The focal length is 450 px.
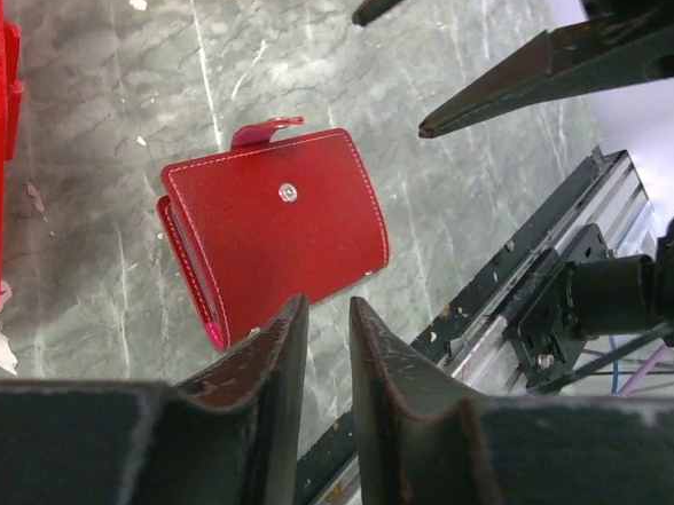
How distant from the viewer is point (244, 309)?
18.7cm

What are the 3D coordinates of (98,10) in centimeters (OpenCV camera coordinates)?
(-10.5, -10.6, 19.4)

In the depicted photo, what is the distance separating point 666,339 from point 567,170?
199mm

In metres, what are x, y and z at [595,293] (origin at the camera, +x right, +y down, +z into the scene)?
(0.203, 0.032, 0.352)

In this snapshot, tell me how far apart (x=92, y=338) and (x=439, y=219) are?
22.4 centimetres

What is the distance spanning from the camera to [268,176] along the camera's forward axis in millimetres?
201

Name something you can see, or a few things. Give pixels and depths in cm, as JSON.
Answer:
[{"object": "table", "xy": [471, 215], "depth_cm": 33.5}, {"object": "folded card holder", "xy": [274, 230], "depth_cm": 19.9}]

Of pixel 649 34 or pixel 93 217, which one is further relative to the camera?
pixel 93 217

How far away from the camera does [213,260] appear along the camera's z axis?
0.179m

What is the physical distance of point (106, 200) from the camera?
0.181 m

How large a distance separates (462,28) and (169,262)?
0.326 m

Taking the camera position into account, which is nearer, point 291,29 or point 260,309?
point 260,309

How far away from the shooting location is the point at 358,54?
0.292 meters

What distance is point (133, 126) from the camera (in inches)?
7.62

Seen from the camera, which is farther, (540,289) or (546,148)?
(546,148)

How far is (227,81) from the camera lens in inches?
8.94

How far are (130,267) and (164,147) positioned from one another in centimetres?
5.7

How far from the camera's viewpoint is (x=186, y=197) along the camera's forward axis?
0.580ft
